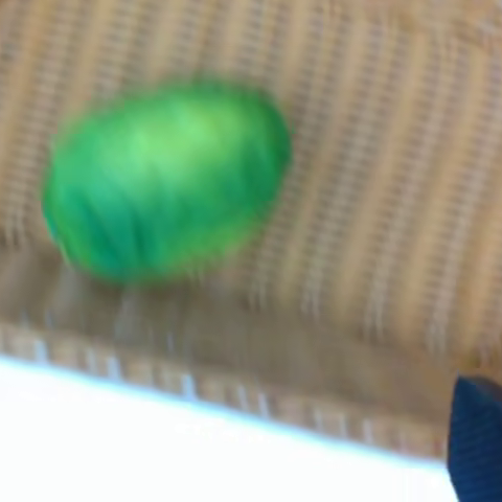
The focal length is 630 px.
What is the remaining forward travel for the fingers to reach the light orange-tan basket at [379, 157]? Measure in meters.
0.150 m
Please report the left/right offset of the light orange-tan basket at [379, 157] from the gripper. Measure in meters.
0.071 m to the right
